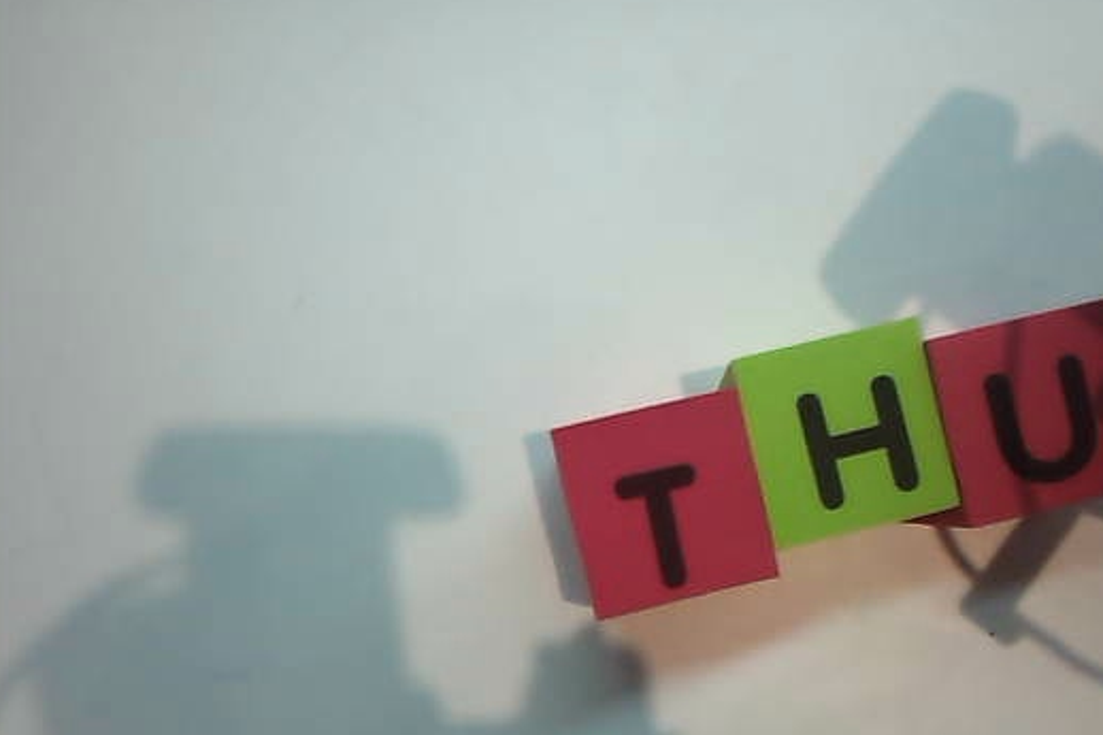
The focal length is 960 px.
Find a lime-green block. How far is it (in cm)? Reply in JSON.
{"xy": [810, 395], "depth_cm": 25.1}
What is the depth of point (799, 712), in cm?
29.6
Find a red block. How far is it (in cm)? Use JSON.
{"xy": [659, 480], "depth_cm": 24.3}
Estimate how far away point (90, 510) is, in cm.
29.2
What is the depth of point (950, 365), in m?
0.248
